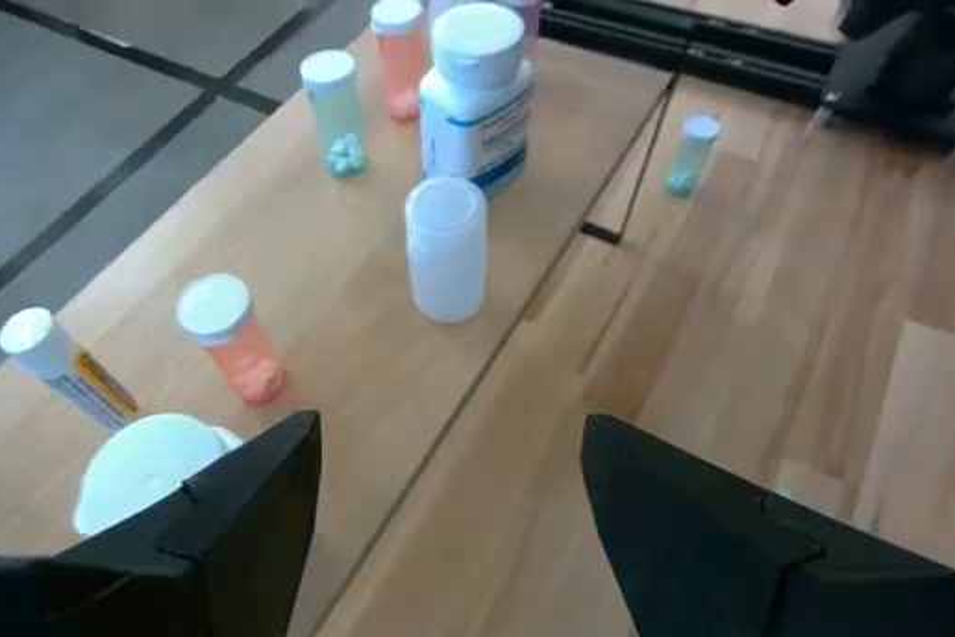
### Going to the plain white bottle seen at <446, 250> after the white cap seen at <213, 302>, would the gripper head left or right?
A) right
B) left
A

### In a photo editor, should I drag the plain white bottle seen at <446, 250> right or left to bring it horizontally closer to the white cap seen at <213, 302>?
A) right
B) left
B

